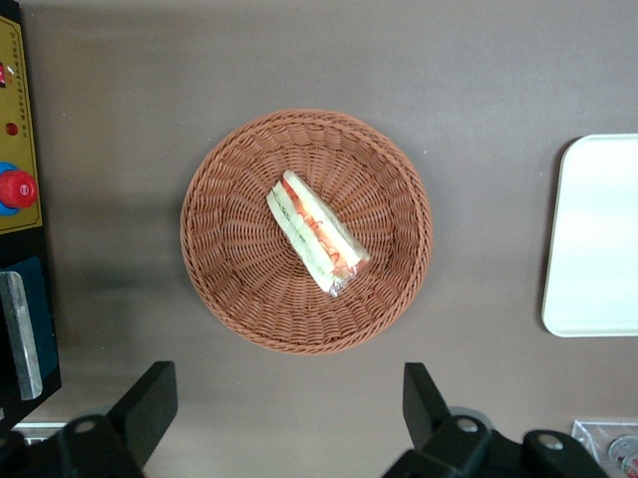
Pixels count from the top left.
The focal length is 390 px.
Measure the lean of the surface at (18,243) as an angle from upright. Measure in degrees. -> 5
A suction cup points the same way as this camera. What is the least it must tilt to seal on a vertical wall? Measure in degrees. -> 76
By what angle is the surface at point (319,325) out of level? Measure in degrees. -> 55
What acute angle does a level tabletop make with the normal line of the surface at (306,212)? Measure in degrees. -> 49
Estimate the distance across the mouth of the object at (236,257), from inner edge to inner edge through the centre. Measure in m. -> 0.273
